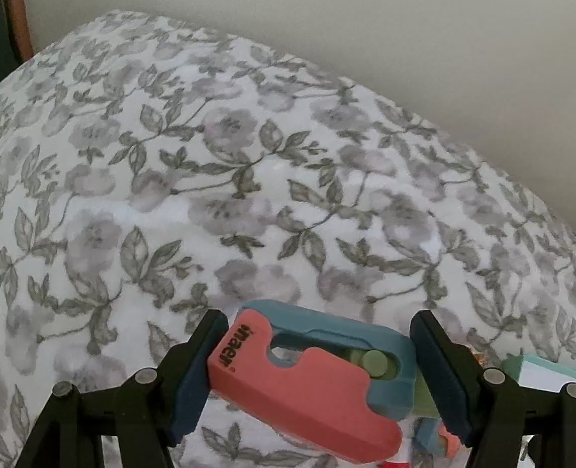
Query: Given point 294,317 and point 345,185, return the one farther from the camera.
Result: point 345,185
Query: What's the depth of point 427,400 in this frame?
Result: 9.3cm
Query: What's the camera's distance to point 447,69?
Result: 35.0cm
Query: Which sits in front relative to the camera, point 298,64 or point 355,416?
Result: point 355,416
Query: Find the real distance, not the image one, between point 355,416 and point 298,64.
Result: 45.2cm
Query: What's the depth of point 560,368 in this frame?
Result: 20.9cm
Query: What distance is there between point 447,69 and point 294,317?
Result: 42.2cm
